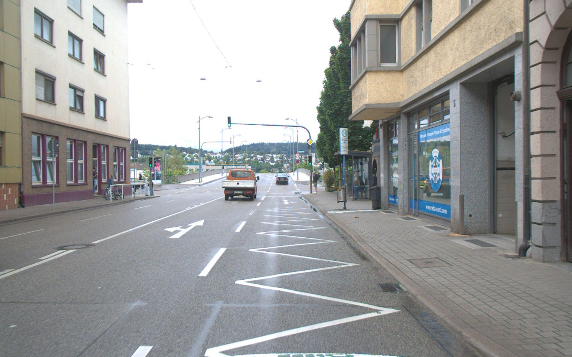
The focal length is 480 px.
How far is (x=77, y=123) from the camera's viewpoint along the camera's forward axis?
30.0 meters

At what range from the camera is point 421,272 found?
25.2 feet

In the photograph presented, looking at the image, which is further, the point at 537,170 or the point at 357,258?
the point at 357,258

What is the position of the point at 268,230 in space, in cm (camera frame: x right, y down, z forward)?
(-62, 149, 1375)

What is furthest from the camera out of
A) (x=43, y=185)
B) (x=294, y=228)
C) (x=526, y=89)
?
(x=43, y=185)

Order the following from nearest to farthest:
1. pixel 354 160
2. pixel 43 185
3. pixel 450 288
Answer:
1. pixel 450 288
2. pixel 43 185
3. pixel 354 160

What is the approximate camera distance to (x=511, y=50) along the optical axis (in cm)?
889

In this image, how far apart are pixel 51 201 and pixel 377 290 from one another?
79.9 feet

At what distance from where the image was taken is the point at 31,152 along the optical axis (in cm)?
2443

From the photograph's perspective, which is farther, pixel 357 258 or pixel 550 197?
pixel 357 258

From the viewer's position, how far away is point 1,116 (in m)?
21.7

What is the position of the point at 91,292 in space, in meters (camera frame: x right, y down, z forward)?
(-2.61, 1.46, 6.29)

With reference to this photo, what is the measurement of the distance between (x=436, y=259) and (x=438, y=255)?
1.29 feet

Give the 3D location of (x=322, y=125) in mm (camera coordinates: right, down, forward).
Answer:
(2504, -3807, 38248)

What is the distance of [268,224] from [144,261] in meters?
7.07

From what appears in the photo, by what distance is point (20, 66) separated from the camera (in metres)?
23.5

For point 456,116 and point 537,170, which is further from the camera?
point 456,116

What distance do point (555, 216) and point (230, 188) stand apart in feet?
78.3

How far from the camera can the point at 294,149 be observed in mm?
70127

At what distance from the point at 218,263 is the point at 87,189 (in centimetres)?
2597

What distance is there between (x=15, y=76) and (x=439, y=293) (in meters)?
23.3

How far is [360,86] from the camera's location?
18.2 metres

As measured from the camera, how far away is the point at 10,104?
2254cm
